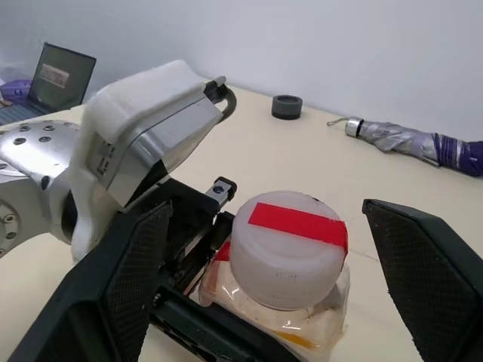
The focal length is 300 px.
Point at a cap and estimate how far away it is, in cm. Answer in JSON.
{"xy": [289, 250], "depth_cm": 9.8}
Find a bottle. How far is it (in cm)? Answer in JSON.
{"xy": [279, 274], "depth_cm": 9.5}
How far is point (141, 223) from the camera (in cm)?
7.8
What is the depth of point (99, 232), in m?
0.146
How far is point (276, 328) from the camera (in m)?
0.112
